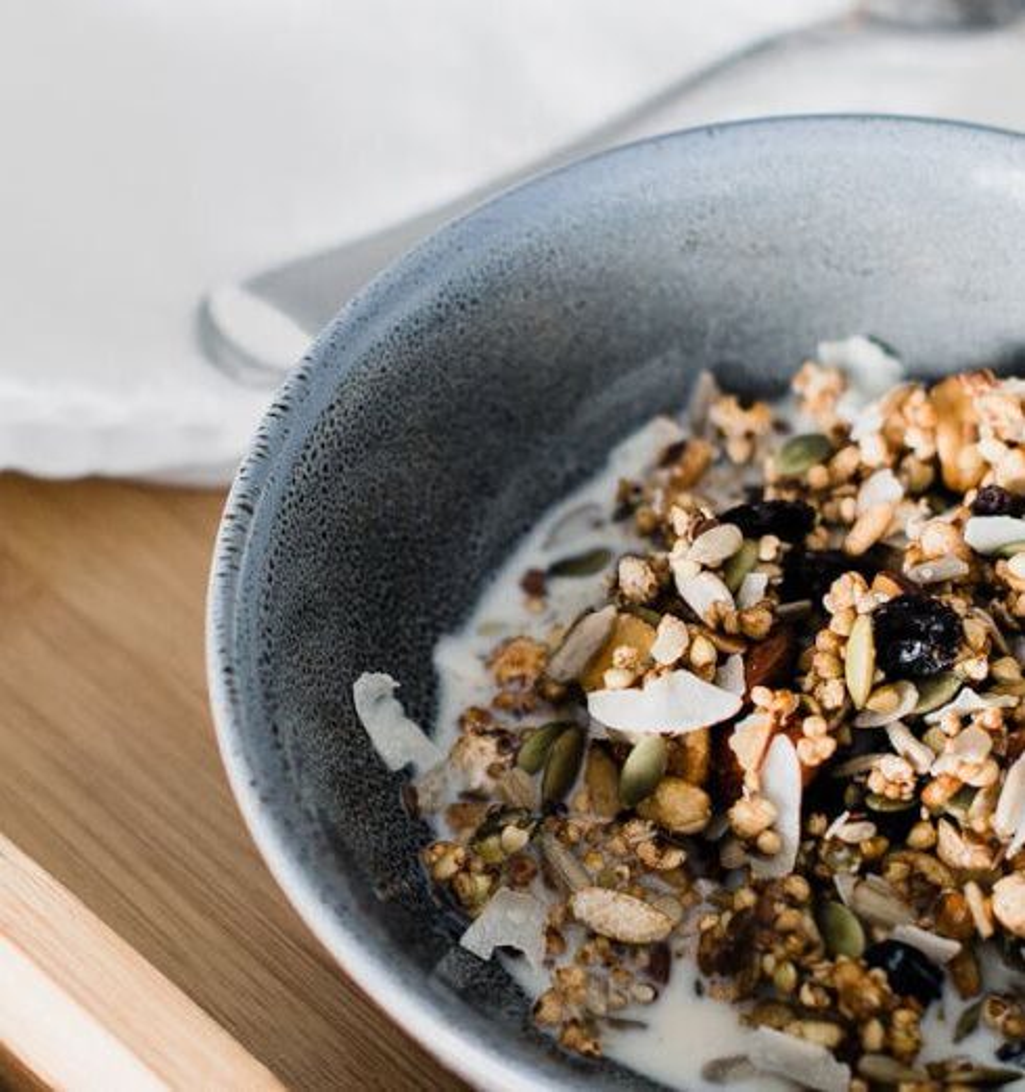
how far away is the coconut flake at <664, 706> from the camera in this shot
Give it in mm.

338 mm

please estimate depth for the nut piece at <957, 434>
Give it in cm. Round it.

37 cm

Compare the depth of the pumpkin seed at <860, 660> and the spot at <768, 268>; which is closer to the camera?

The pumpkin seed at <860, 660>

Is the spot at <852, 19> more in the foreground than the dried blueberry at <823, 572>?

No

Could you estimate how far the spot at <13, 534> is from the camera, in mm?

409 mm

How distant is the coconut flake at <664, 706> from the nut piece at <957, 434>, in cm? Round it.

6 cm

